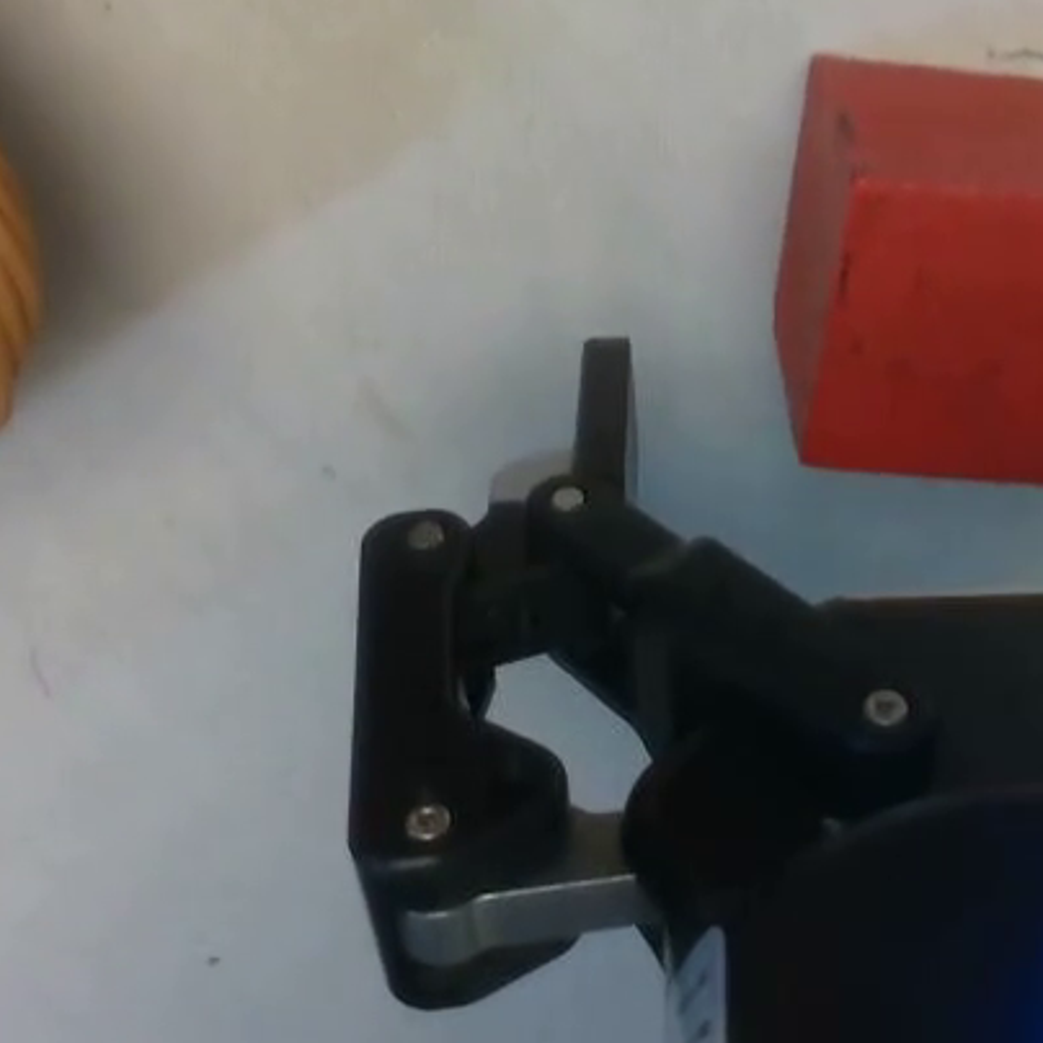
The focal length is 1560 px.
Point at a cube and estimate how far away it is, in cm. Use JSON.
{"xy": [972, 269], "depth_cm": 22.5}
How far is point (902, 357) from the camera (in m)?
0.23
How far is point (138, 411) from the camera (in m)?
0.29
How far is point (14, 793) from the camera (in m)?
0.35
